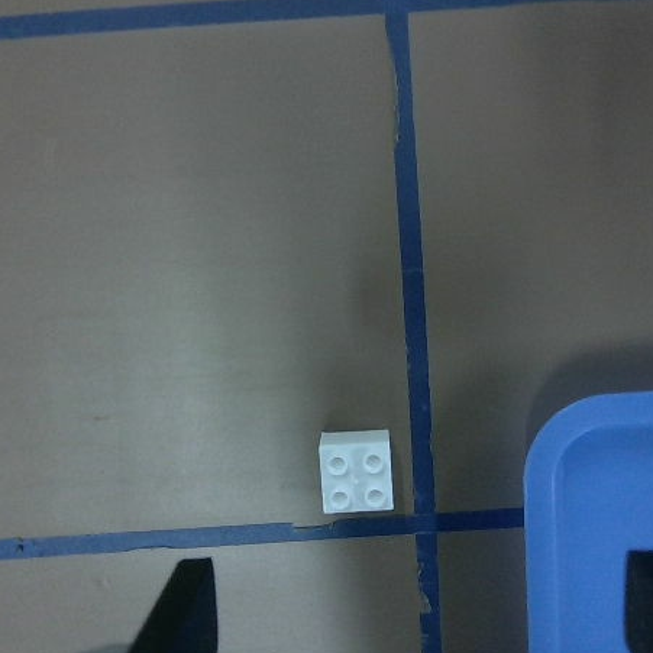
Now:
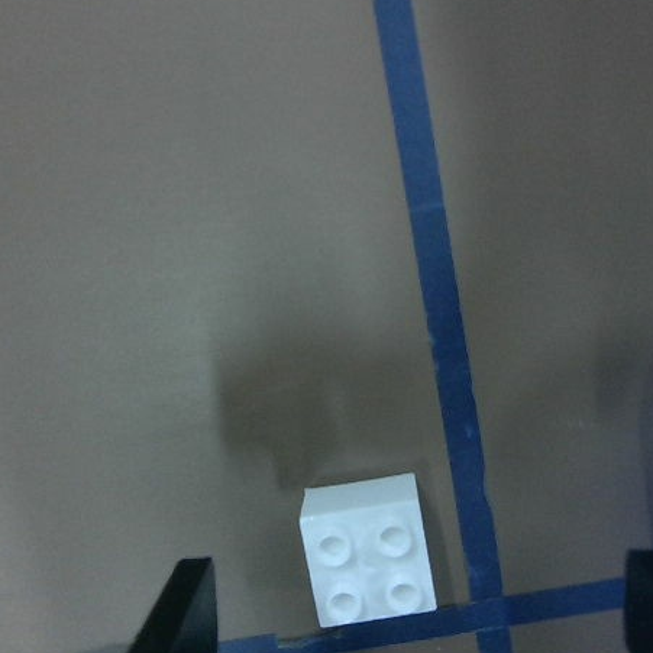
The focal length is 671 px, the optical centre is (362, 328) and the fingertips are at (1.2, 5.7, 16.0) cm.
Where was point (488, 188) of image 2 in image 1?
[449, 263]
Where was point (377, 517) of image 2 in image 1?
[364, 450]
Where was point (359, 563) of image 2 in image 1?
[351, 476]
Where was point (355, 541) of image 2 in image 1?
[350, 461]
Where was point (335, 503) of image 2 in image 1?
[340, 440]
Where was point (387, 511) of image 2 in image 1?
[370, 447]
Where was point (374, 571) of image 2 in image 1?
[359, 481]
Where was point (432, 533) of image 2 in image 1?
[395, 467]
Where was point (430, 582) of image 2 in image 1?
[391, 491]
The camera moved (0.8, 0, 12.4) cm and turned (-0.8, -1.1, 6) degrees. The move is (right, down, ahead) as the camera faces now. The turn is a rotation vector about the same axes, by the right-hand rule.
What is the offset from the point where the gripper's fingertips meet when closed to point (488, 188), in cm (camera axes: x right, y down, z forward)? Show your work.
Match in image 1: (449, 263)
Lens distortion: small
Corrected for the turn = (449, 263) rotated by (0.8, 1.1, -6) degrees = (454, 244)
Shift in y = 244 - 188 = 56 px
Pixels from centre = 244 - 328 = -84 px
Depth = (focal length × move down - pixels from centre × move ahead) / shift = (671 × 0 - (-84) × 12.4) / 56 = (0 - (-1041.6)) / 56 = 1041.6 / 56 = 18.6 cm
Right of the camera = (x - centre x) × depth / focal length = (488 - 362) × 18.6 / 671 = 3.5 cm
Down from the camera = (y - centre y) × depth / focal length = (188 - 328) × 18.6 / 671 = -3.9 cm
Offset = (right, down, depth) - fingertips = (3.5, -3.9, 18.6) - (1.2, 5.7, 16.0) = (2.3, -9.6, 2.6) cm
Is that point where the fingertips would close? no
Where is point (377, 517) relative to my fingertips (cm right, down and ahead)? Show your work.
Match in image 1: (364, 450)
Lens distortion: small
Corrected for the turn = (364, 450) rotated by (0.8, 1.1, -6) degrees = (389, 439)
Shift in y = 439 - 517 = -78 px
Pixels from centre = 439 - 328 = 111 px
Depth = (focal length × move down - pixels from centre × move ahead) / shift = (671 × 0 - 111 × 12.4) / (-78) = (0 - 1376.4) / (-78) = -1376.4 / (-78) = 17.6 cm
Right of the camera = (x - centre x) × depth / focal length = (377 - 362) × 17.6 / 671 = 0.4 cm
Down from the camera = (y - centre y) × depth / focal length = (517 - 328) × 17.6 / 671 = 5.0 cm
Offset = (right, down, depth) - fingertips = (0.4, 5.0, 17.6) - (1.2, 5.7, 16.0) = (-0.8, -0.7, 1.6) cm
Is that point where the fingertips would close? no
